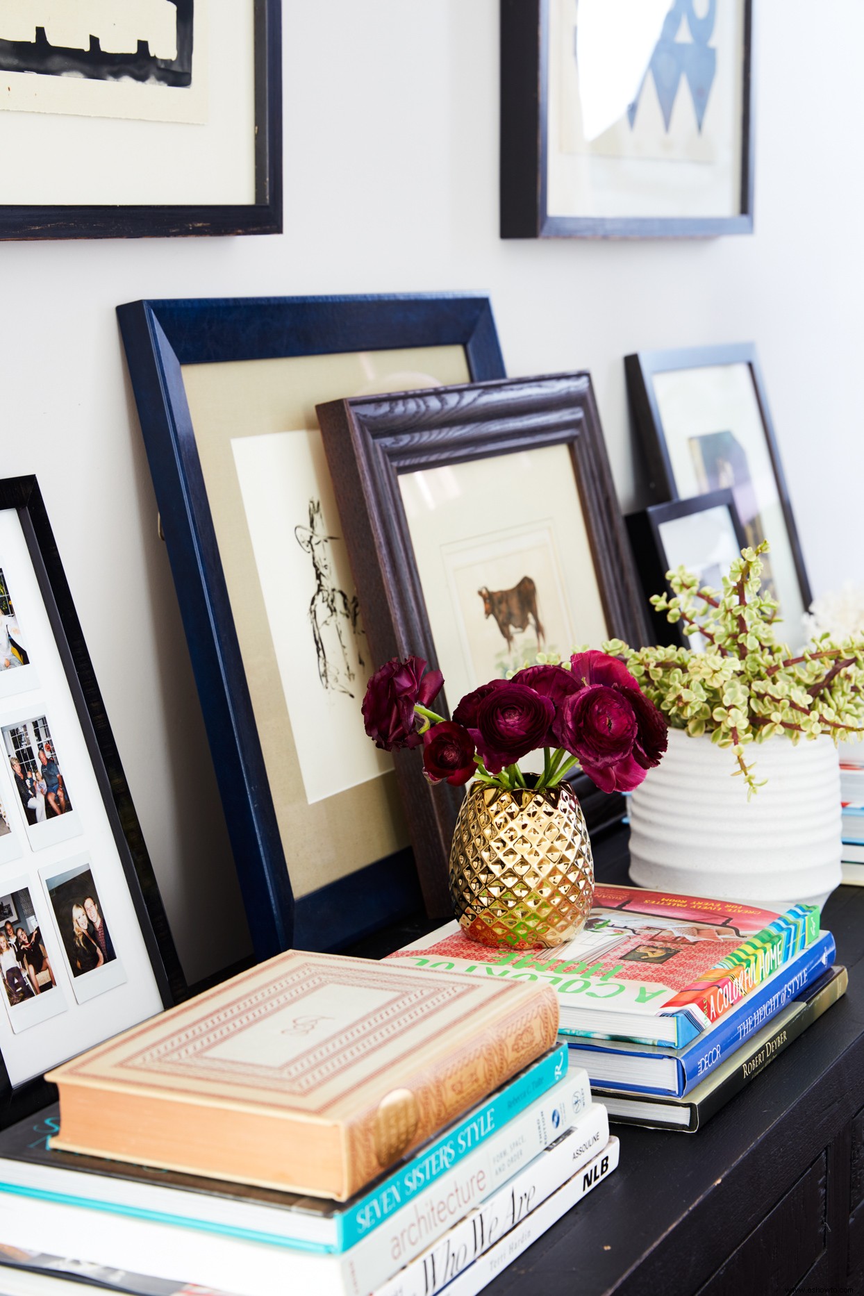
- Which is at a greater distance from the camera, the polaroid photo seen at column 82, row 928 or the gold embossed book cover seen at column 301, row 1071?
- The polaroid photo.
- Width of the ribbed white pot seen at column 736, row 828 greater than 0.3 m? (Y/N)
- N.
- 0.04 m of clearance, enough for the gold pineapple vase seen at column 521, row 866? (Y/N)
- N.
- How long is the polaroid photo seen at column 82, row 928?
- ~0.08 m.
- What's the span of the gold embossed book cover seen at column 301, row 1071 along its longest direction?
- ~0.26 m.
